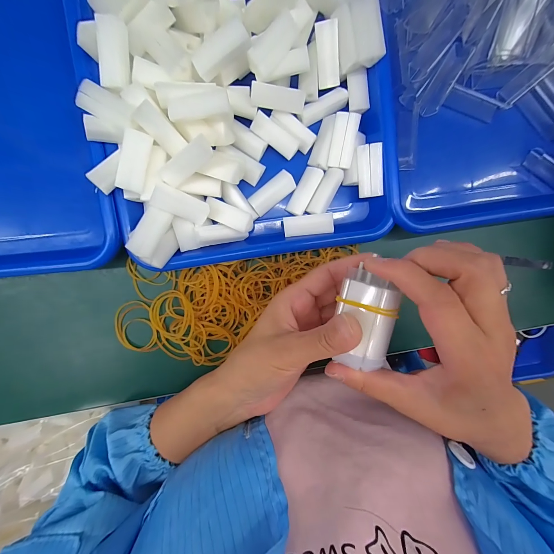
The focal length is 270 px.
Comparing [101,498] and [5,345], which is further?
[5,345]

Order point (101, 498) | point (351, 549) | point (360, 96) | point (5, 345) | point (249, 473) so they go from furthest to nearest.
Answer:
point (5, 345) > point (360, 96) > point (101, 498) > point (249, 473) > point (351, 549)

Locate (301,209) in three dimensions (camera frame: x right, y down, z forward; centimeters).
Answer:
(2.3, -6.4, 25.6)

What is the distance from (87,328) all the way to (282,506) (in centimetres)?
39.2

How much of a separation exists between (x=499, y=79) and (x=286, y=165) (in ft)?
0.67

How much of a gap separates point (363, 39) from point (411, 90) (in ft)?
0.21

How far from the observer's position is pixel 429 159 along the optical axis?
0.842 feet

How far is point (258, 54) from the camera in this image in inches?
8.11

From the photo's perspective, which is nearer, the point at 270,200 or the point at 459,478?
the point at 459,478

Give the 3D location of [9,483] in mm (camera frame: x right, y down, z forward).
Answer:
(-359, 276, 359)

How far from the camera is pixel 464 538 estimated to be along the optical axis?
0.15m

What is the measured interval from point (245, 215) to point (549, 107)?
1.003ft

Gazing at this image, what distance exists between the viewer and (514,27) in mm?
222

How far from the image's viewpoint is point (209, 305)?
25.0cm

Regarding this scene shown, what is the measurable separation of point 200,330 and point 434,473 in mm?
213

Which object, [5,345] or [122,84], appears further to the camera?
[5,345]

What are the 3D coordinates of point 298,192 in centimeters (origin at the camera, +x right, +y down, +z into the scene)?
(2.0, -8.1, 25.5)

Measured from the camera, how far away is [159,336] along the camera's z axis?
0.27m

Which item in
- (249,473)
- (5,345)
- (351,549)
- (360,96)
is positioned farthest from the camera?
(5,345)

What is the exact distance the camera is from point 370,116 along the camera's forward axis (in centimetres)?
24.5

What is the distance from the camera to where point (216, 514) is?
0.15 metres

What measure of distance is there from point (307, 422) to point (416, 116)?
0.29 m

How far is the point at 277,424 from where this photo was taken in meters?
0.21
